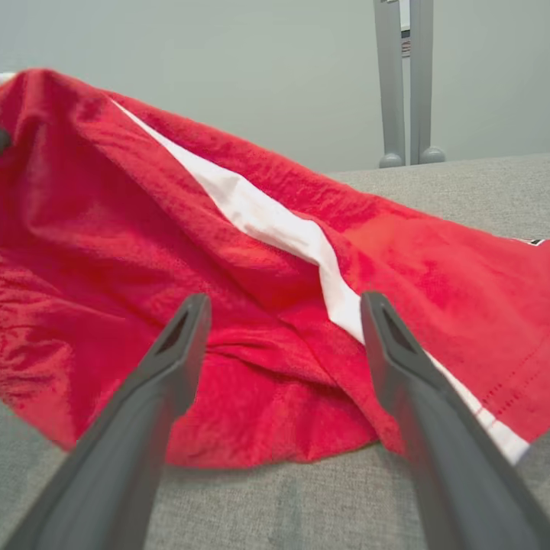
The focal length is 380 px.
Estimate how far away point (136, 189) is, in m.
0.174
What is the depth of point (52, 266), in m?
0.169
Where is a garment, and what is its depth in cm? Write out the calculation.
Position in the image: (257, 305)
Opposite edges: (224, 468), (317, 173)
Size in pixels = √((317 - 224)² + (468 - 173)²) = 309 px
True size ≈ 15.8 cm
Distance from the camera = focal length · true size / size in pixels = 380 · 15.8 / 309 = 19.4 cm
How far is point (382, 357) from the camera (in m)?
0.086
